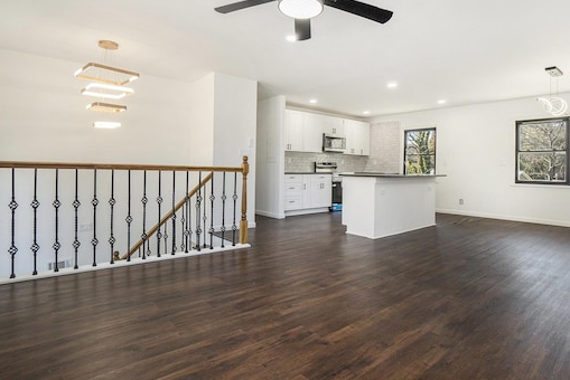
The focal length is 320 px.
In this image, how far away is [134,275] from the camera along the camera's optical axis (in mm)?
3246

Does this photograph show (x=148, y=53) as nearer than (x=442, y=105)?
Yes

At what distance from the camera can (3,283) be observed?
2981 millimetres

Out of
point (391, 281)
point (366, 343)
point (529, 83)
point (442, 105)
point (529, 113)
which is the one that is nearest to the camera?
point (366, 343)

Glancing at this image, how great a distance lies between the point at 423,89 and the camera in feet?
20.0

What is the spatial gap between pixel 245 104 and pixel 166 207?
2404 millimetres

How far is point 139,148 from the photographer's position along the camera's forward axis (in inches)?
226

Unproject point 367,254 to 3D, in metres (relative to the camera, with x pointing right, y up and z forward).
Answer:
(1.06, -0.81, 4.07)

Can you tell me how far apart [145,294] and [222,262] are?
104 cm

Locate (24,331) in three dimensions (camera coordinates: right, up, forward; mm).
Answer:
(-1652, -892, 2190)

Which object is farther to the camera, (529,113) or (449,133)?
(449,133)

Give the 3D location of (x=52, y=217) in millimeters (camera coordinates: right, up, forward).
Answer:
(-3494, -394, 5054)

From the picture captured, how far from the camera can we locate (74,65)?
16.7 ft

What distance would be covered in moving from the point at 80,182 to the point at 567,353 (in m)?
6.11

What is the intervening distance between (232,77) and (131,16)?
2.33 m

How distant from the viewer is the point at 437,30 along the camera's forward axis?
3.45m

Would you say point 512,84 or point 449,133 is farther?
point 449,133

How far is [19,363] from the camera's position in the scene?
1.85 metres

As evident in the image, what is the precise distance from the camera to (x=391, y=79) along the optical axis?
5.49 m

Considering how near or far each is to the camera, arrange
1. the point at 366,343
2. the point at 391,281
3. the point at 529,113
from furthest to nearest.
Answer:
the point at 529,113 > the point at 391,281 > the point at 366,343

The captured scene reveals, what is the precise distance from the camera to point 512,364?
71.1 inches

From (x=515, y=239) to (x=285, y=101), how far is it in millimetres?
4971

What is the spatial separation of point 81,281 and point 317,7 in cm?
312
